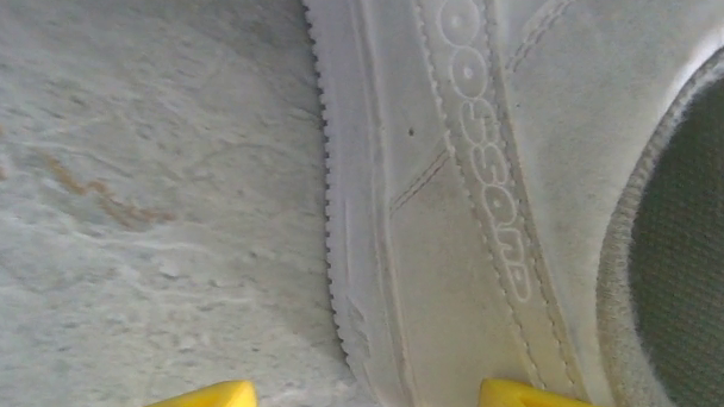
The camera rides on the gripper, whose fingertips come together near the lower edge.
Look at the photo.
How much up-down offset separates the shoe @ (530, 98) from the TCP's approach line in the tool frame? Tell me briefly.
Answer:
Estimate: 5.7 cm up.
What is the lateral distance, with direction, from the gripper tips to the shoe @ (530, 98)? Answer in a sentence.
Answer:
I'd say 2.9 cm right.
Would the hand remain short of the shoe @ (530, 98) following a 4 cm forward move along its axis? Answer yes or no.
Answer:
No.
